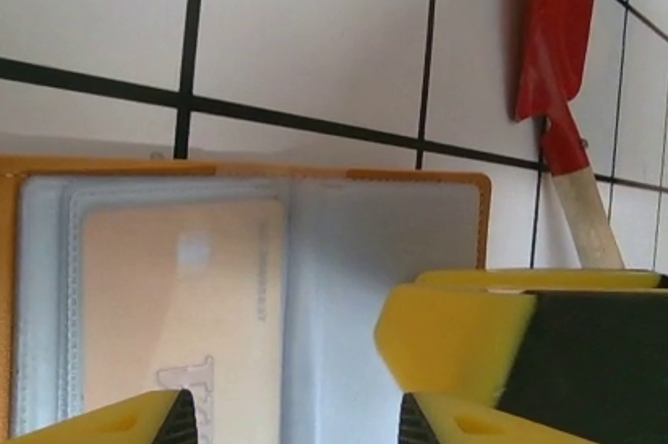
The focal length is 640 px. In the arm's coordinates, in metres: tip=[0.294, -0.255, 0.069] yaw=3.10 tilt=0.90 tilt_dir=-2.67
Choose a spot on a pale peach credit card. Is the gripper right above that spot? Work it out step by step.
Pale peach credit card: pixel (179, 297)
Going straight down, the gripper lands at: (108, 346)
Error right in the picture ≈ 0.017 m
Error up in the picture ≈ 0.007 m
Picture right, in the arm's axes = (cos(yaw), sin(yaw)) = (cos(3.10), sin(3.10)) = (-0.999, 0.042)
Picture up, in the arm's axes = (-sin(yaw), cos(yaw)) = (-0.042, -0.999)
Move = error right × picture right + error up × picture up = 0.017 × (-0.999, 0.042) + 0.007 × (-0.042, -0.999) = (-0.017, -0.006) m
Target = tip + move = (0.294, -0.255) + (-0.017, -0.006) = (0.277, -0.261) m
Distance to move = √((-0.017)² + (-0.006)²) = 0.018 m
Lined up (within 0.02 m)? 0.018 < 0.02, so yes
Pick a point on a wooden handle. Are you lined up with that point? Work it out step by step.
Wooden handle: pixel (587, 219)
Going straight down, the gripper lands at: (108, 346)
Error right in the picture ≈ 0.227 m
Error up in the picture ≈ 0.007 m
Picture right, in the arm's axes = (cos(yaw), sin(yaw)) = (cos(3.10), sin(3.10)) = (-0.999, 0.042)
Picture up, in the arm's axes = (-sin(yaw), cos(yaw)) = (-0.042, -0.999)
Move = error right × picture right + error up × picture up = 0.227 × (-0.999, 0.042) + 0.007 × (-0.042, -0.999) = (-0.227, 0.003) m
Target = tip + move = (0.294, -0.255) + (-0.227, 0.003) = (0.067, -0.252) m
Distance to move = √((-0.227)² + 0.003²) = 0.227 m
Lined up (within 0.02 m)? 0.227 ≥ 0.02, so no
